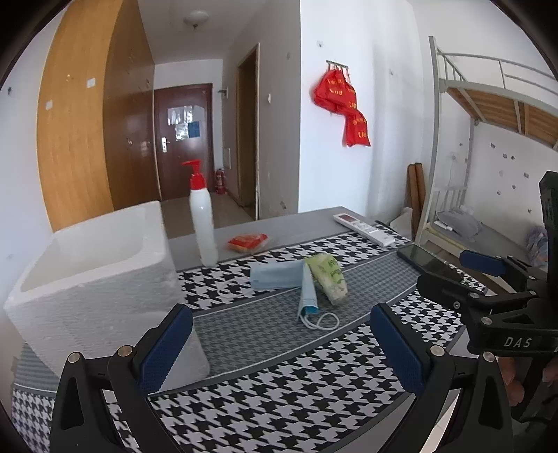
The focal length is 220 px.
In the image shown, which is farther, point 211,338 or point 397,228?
point 397,228

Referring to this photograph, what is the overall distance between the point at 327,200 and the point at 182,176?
2829 mm

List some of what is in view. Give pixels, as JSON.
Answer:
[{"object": "white foam box", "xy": [95, 279]}]

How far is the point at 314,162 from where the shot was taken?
1.416 m

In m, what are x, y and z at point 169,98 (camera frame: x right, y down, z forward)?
(-1.844, -2.397, 2.624)

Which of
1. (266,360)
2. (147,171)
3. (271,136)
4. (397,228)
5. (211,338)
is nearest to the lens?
(266,360)

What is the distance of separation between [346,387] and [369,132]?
1812 mm

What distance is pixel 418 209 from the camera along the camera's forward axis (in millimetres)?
2013

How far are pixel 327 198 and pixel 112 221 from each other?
5.049ft

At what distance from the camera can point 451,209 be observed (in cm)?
139.5

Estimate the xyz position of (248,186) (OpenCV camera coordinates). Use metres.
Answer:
(-0.436, -0.756, 2.807)

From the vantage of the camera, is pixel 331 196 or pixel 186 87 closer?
pixel 331 196

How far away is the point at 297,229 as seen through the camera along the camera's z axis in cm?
54.4

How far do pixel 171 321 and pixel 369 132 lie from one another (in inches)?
73.38

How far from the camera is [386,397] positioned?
0.169 m

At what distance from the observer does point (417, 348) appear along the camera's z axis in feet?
0.213

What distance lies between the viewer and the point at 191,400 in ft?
0.559

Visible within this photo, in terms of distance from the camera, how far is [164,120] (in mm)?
2765
